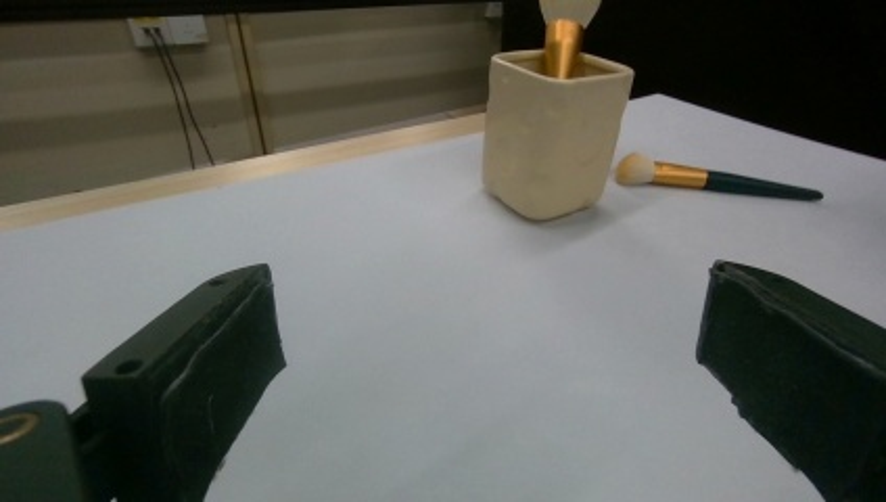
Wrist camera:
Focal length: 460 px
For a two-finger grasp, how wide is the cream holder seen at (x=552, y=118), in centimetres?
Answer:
9.6 cm
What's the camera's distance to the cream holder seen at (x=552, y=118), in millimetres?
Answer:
296 mm
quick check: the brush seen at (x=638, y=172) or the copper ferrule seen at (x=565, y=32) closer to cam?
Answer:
the copper ferrule
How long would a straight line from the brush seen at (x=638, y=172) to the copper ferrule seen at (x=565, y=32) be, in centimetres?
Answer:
14.2 cm
